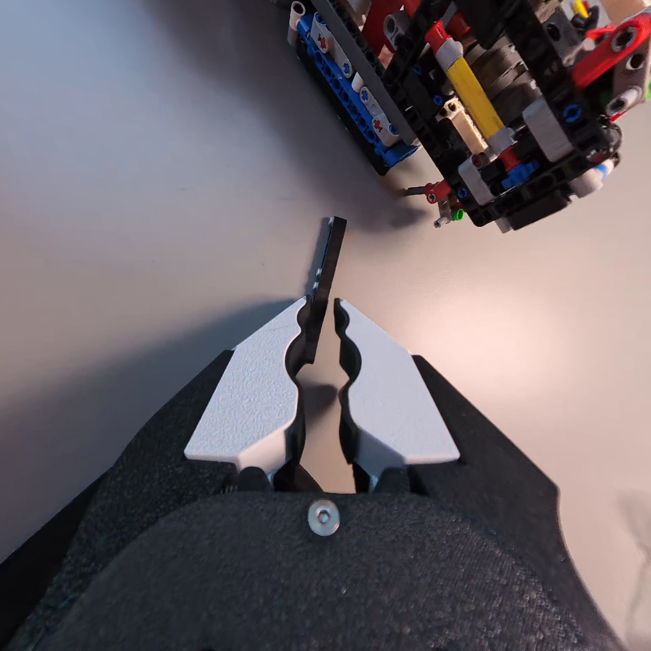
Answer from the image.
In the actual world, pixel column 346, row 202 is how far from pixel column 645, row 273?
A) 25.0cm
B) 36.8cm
A
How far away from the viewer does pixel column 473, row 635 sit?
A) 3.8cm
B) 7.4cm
A
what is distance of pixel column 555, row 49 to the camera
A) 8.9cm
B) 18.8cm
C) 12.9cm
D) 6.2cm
A
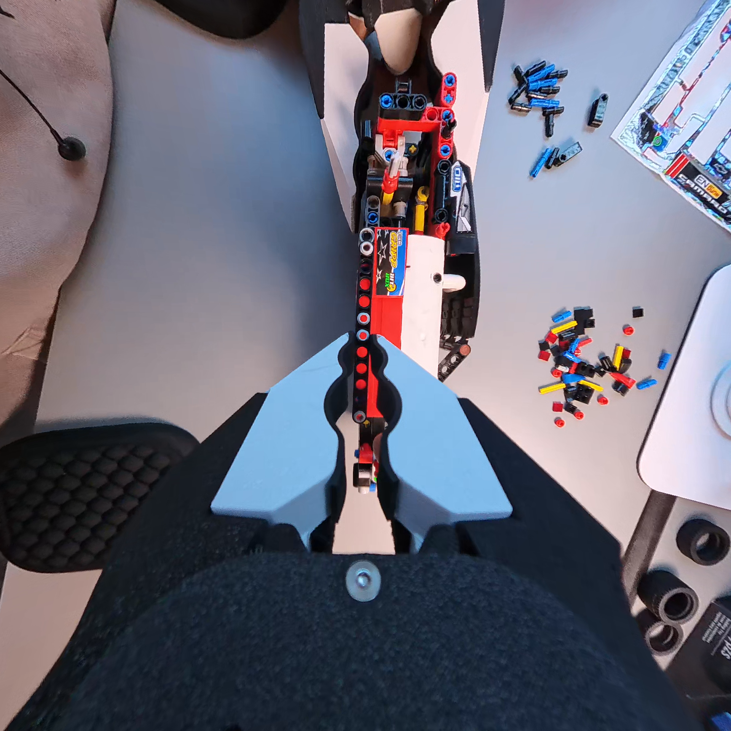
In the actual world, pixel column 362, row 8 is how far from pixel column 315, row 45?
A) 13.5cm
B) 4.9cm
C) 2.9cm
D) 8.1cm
C
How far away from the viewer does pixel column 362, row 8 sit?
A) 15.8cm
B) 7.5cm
A
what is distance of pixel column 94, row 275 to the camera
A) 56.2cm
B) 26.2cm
B
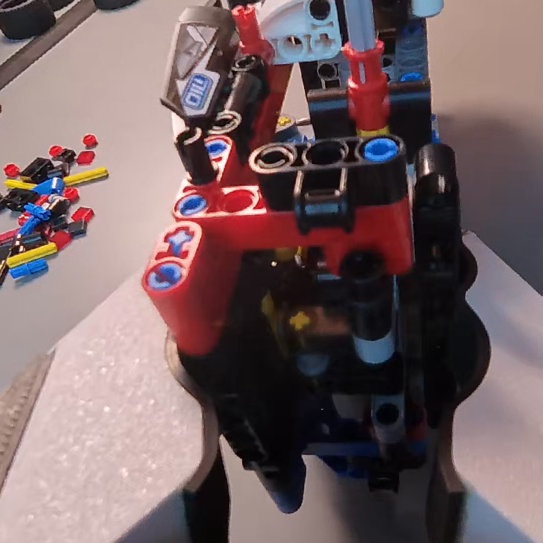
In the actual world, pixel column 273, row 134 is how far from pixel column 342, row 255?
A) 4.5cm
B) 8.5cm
A
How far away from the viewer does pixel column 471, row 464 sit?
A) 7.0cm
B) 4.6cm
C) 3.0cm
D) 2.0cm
A
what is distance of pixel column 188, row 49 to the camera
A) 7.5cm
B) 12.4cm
B
